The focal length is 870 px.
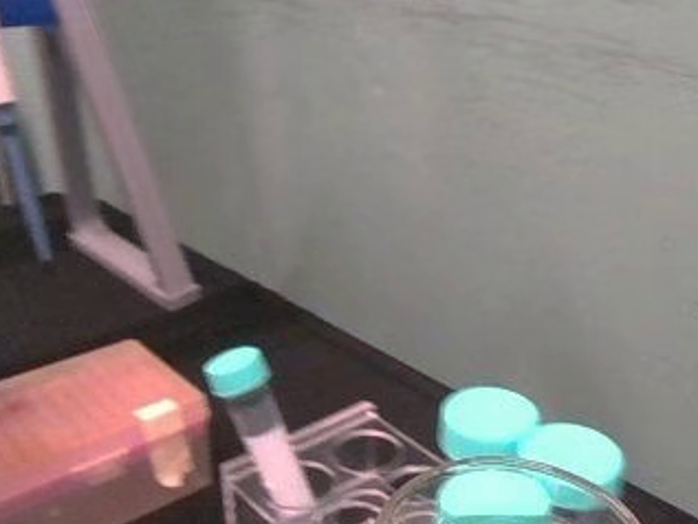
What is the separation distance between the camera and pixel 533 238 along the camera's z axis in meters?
0.817

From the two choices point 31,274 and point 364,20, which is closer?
point 31,274

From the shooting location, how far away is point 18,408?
1.458 ft

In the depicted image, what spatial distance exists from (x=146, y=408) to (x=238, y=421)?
11.5 centimetres

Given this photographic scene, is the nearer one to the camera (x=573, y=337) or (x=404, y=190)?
(x=573, y=337)

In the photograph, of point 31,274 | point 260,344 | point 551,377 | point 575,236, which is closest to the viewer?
point 260,344

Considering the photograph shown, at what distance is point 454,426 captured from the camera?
0.965ft

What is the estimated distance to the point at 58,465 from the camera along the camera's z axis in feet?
1.347

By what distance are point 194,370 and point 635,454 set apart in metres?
0.450

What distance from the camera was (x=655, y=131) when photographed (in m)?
0.681

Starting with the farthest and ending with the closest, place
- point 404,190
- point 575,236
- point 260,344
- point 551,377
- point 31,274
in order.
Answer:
point 404,190
point 551,377
point 575,236
point 31,274
point 260,344

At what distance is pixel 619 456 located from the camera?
269mm

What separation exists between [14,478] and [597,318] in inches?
21.30

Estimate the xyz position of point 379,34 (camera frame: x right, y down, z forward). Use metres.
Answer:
(0.034, -0.233, 0.897)

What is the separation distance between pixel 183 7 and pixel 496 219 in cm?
56.5

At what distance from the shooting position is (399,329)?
1034mm

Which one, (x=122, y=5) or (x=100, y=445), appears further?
(x=122, y=5)

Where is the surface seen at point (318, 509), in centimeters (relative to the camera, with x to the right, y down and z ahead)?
(-1.2, 10.1, 35.6)

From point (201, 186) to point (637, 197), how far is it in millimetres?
738

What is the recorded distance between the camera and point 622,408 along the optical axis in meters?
0.797

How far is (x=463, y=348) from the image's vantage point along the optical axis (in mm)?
953

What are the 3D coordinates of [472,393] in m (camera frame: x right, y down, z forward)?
(0.045, 0.048, 0.312)

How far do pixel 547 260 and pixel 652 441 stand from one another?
0.647 feet
